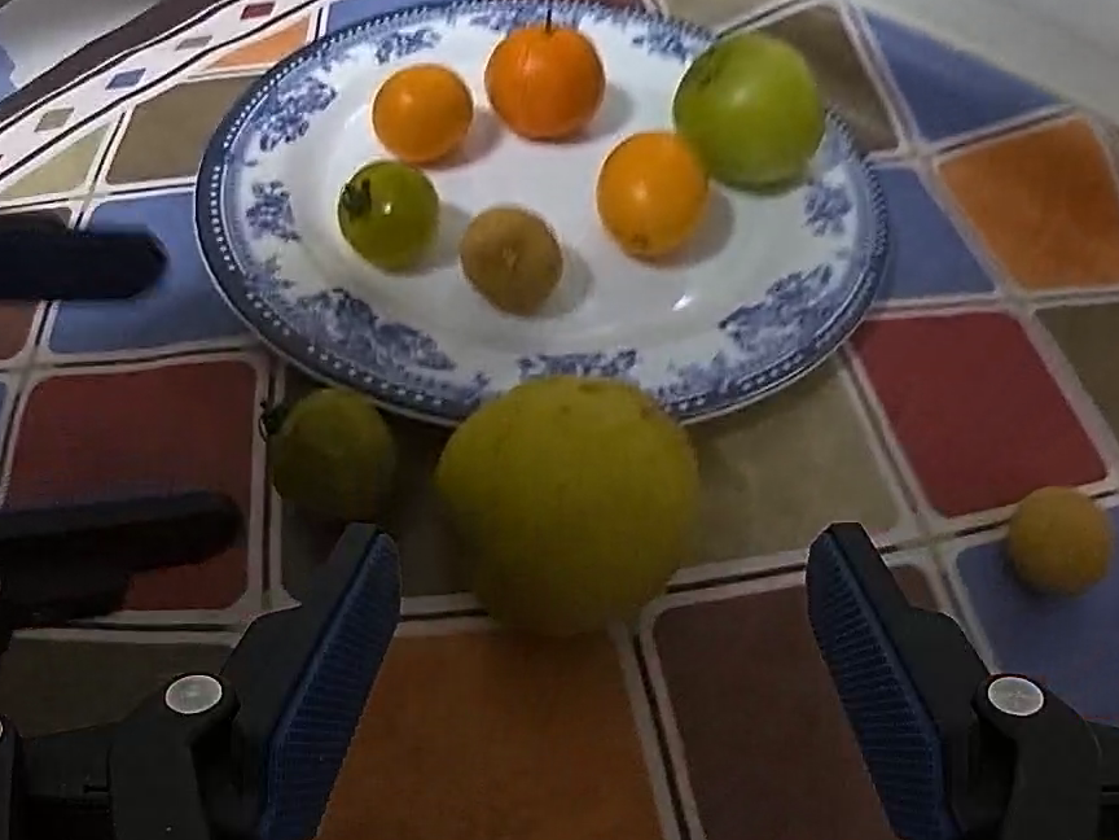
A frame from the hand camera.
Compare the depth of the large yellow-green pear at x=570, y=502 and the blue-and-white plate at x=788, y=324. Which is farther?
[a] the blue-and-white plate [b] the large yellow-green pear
a
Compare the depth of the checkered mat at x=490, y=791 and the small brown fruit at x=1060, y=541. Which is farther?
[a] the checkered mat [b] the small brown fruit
b
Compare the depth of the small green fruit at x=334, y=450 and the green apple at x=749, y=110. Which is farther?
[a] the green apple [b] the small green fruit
a
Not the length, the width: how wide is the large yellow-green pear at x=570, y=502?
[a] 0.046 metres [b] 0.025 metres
a
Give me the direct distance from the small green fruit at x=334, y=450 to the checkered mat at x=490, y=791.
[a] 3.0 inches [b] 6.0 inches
a
